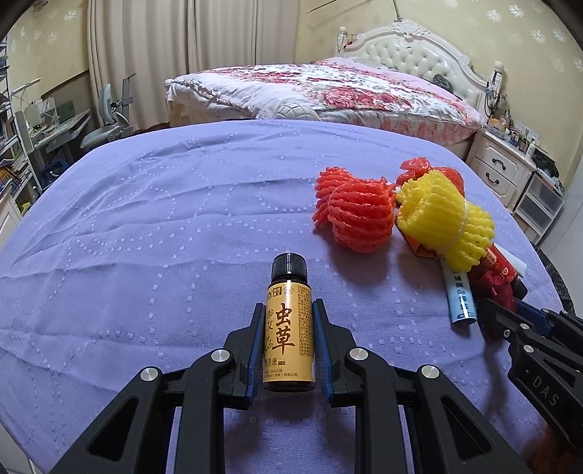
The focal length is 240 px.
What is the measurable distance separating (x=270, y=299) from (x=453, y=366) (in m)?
0.123

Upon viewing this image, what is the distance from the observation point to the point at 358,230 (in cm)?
14.0

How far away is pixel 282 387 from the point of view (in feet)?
0.276

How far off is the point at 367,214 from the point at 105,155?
1.462 ft

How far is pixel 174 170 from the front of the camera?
0.251 metres

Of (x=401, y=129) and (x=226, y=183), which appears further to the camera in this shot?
(x=401, y=129)

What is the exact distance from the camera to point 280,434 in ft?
0.279

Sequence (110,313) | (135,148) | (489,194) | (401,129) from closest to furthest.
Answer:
(110,313), (489,194), (135,148), (401,129)

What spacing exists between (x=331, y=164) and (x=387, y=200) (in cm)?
13.9

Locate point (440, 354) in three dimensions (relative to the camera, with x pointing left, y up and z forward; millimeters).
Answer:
(-93, -71, 112)

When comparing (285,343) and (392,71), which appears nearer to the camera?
(285,343)

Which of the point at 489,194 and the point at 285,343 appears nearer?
the point at 285,343

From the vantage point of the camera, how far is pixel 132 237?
171mm

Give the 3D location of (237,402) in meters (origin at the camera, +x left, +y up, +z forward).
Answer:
(0.017, -0.051, 0.059)

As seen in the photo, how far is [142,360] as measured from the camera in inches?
4.07

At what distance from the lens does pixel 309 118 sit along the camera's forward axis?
1.469 ft

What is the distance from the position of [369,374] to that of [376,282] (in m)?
0.096

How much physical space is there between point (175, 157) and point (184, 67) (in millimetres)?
2544

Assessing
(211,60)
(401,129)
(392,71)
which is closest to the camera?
(401,129)

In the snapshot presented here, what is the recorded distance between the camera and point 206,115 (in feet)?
2.585

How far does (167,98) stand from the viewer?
1.437m

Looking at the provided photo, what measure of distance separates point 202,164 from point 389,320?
25.2 centimetres

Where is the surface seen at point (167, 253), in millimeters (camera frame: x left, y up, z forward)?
(93, -11, 161)
